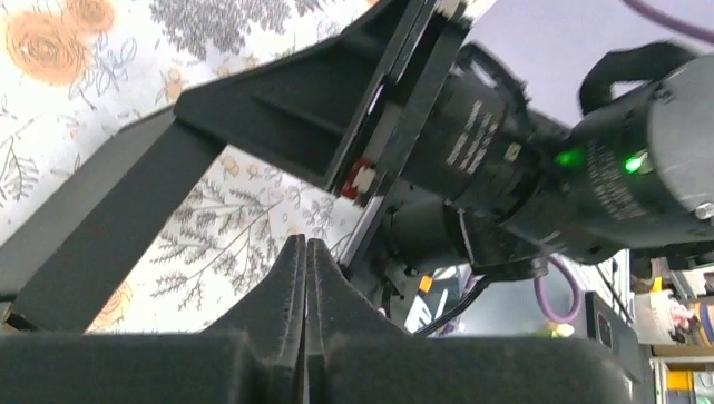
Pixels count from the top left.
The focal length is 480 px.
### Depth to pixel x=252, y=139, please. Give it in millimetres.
Depth: 203mm.

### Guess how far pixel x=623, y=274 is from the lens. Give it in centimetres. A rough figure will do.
Around 96cm.

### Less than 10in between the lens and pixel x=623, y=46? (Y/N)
N

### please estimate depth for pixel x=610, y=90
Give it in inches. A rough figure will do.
It's about 8in away.

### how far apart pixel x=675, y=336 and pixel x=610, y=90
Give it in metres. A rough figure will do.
Estimated: 4.25m.

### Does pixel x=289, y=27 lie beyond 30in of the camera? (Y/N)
N

